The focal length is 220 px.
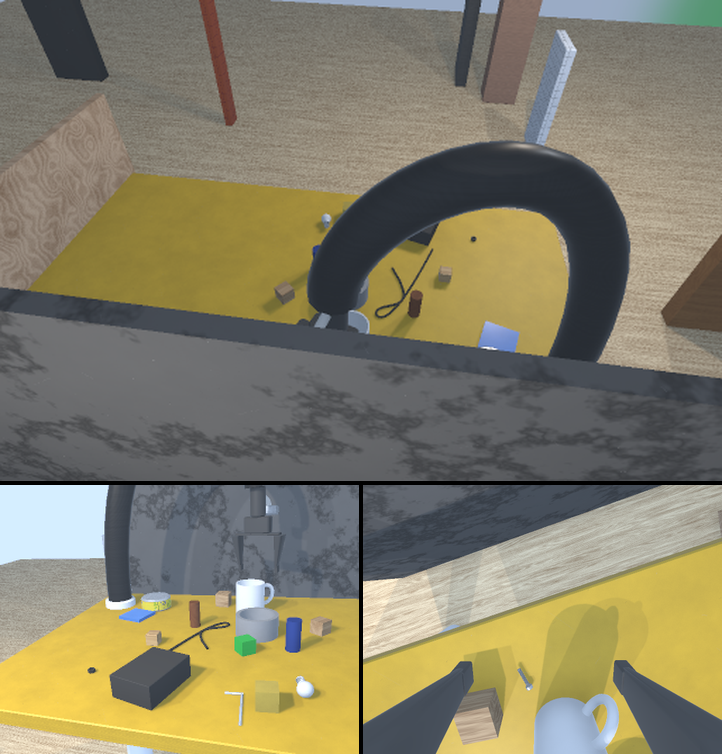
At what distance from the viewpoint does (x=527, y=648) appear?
24.3 cm

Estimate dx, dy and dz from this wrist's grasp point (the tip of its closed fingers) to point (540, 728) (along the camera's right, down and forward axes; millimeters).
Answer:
(-3, 76, 73)

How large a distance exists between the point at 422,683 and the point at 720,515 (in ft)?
3.60

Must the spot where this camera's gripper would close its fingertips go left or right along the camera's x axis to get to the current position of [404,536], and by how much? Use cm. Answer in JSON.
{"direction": "left", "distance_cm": 25.2}

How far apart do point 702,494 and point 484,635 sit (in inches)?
39.67

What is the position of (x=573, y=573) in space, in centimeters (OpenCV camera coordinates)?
(12.4, -18.5, 88.8)

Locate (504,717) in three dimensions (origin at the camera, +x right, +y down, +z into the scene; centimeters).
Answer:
(-4.4, 11.6, 26.3)

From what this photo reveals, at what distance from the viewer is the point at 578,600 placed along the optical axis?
232 mm

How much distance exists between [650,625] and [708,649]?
7.3cm

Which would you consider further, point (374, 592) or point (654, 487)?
point (374, 592)

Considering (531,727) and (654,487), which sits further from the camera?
(654,487)

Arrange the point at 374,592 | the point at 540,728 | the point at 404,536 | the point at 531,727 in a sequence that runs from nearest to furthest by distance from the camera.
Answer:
the point at 540,728
the point at 531,727
the point at 404,536
the point at 374,592

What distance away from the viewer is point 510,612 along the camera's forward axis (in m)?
0.24

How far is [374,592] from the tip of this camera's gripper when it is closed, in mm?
1007

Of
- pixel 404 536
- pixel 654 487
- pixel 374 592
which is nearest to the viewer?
pixel 404 536

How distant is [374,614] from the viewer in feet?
2.99

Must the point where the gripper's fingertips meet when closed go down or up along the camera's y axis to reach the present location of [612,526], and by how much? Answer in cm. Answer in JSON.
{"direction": "up", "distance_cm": 39.3}

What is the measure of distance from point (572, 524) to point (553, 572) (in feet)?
0.62

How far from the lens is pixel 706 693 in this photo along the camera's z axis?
26.0 cm

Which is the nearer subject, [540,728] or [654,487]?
[540,728]

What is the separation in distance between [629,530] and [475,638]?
2.694 ft

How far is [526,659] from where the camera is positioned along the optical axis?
246 mm

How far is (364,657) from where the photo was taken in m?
0.95

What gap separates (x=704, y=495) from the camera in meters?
0.83

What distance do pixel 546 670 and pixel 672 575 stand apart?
0.17 meters

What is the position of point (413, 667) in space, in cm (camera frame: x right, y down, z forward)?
(-14.2, 5.3, 24.6)

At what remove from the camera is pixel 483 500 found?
365mm
